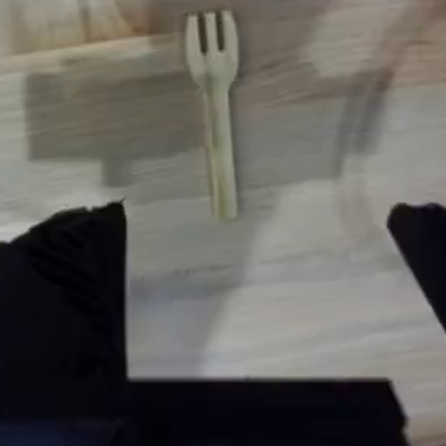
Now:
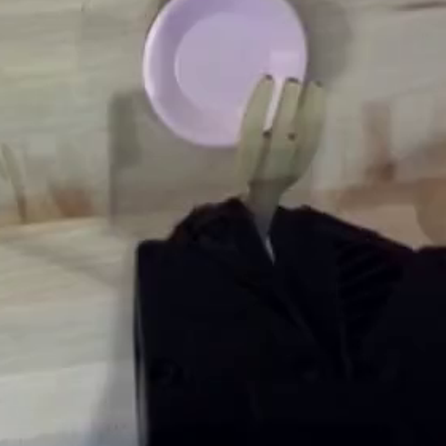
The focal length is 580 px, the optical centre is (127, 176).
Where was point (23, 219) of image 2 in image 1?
[87, 37]
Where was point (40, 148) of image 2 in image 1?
out of view
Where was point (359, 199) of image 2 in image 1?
out of view
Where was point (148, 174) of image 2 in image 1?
out of view
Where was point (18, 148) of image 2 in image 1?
out of view
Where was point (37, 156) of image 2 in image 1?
out of view
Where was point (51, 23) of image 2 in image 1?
out of view
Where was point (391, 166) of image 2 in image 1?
out of view
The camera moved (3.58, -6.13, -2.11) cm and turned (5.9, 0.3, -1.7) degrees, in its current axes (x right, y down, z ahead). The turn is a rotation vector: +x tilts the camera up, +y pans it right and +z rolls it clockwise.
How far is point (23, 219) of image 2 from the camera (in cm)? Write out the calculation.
In image 1: (87, 37)
Lens distortion: small
With the camera's turn undone = (87, 37) rotated by (-5.9, -0.3, 1.7) degrees = (88, 98)
Disparity in y = 98 - 219 = -121 px
Pixels from centre = 98 - 176 = -78 px
Depth = (focal length · move down - pixels from centre · move ahead) / disparity = (580 · (-6.13) - (-78) · (-2.11)) / (-121) = (-3555.4 - 164.58) / (-121) = -3719.98 / (-121) = 30.7 cm
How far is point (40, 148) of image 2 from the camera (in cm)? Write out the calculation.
In image 1: out of view, so can't triangulate
Estimated depth ≈ 29.6 cm
